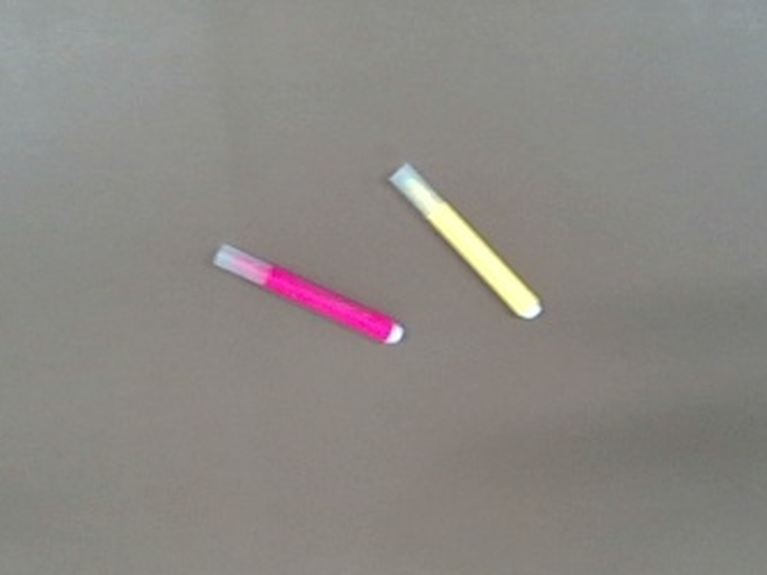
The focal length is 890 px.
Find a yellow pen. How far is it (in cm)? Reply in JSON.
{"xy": [447, 221], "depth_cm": 57.8}
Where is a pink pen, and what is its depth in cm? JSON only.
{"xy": [278, 280], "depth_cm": 58.9}
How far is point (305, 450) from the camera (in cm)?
62.5
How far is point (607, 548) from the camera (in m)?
0.643
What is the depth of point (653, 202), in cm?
57.8
